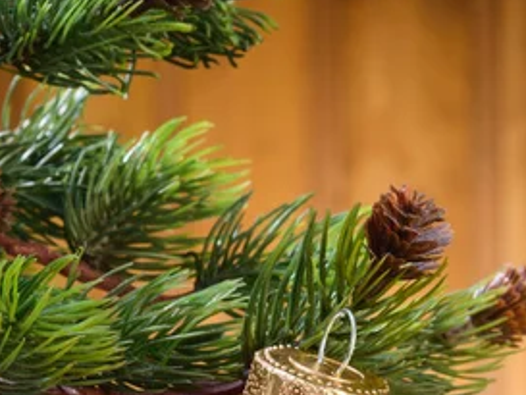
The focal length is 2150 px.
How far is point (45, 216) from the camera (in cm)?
43.5
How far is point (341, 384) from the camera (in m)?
0.340
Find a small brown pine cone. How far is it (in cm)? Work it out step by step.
Pixel: (407, 232)
Endpoints: (386, 191), (430, 272)
Apparent span = sqrt((430 - 386)^2 + (272 - 191)^2) = 92 px
Real span ≈ 1.5 cm
Distance from the camera = focal length * real span / apparent span = 2150 * 1.5 / 92 = 35.1 cm
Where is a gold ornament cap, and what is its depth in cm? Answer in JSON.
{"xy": [316, 394], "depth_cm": 33.7}
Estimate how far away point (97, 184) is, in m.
0.420
